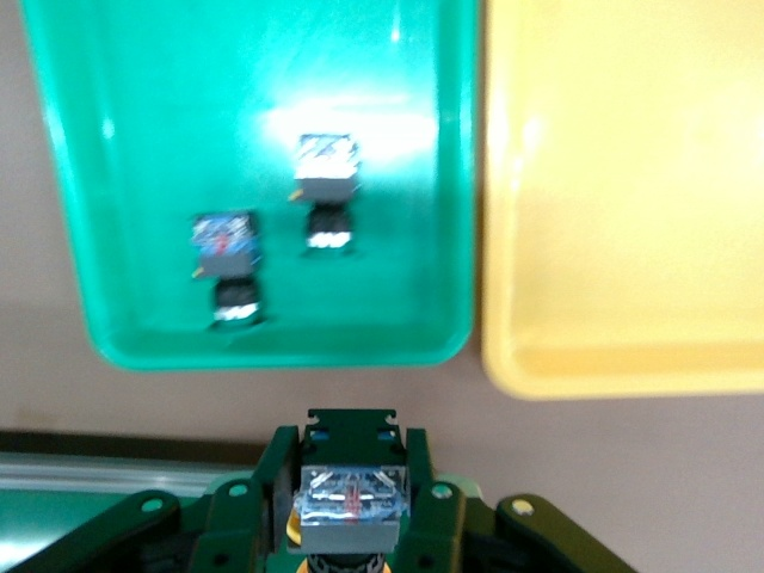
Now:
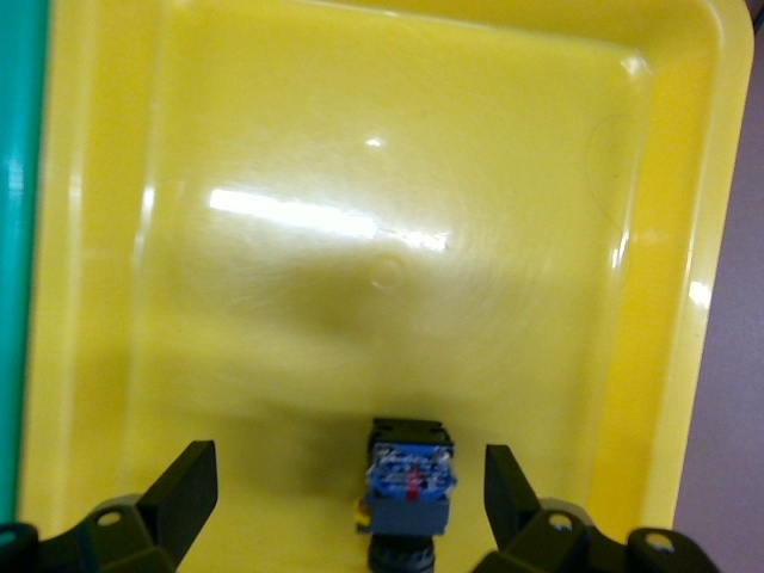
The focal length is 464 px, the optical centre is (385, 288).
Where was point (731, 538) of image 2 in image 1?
out of view
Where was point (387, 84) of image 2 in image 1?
out of view
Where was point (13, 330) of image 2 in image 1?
[468, 154]
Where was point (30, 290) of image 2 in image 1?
[477, 126]
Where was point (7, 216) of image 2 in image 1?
[465, 76]
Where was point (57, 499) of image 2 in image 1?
[508, 258]
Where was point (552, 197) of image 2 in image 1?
out of view
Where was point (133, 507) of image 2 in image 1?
on the gripper
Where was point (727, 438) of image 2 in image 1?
out of view
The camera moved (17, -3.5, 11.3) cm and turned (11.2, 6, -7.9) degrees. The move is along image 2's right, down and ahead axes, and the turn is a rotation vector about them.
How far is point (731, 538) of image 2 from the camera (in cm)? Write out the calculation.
Match in image 1: out of view, so can't triangulate
Depth by eye ~ 23.0 cm
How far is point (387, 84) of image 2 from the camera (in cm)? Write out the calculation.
Match in image 1: out of view, so can't triangulate
Depth by eye ~ 19.9 cm
